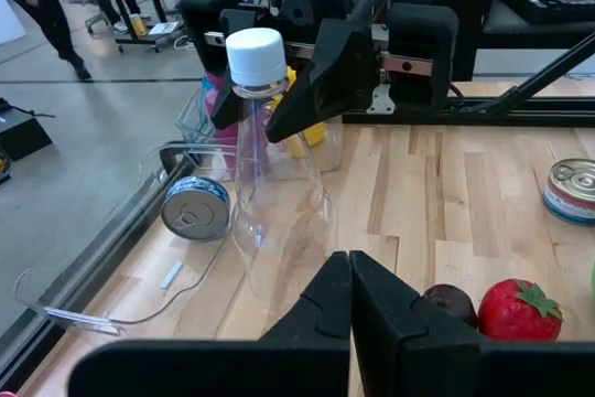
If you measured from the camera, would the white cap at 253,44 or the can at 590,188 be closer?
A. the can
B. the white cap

B.

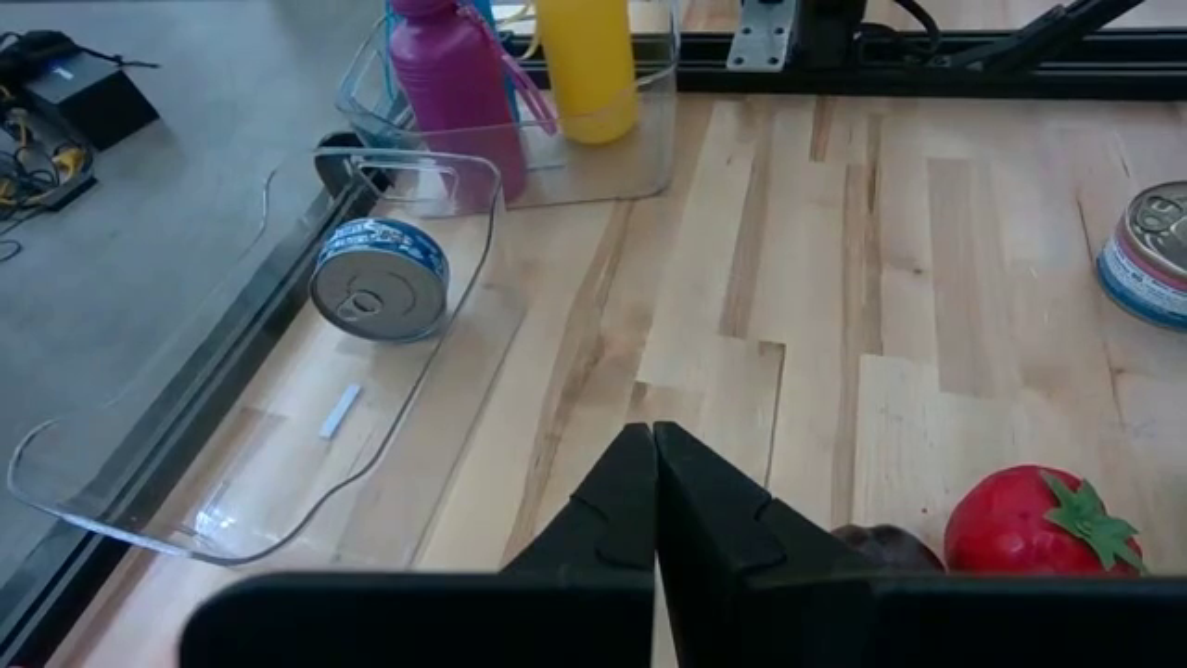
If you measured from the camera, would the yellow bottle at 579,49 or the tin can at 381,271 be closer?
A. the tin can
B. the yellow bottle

A.

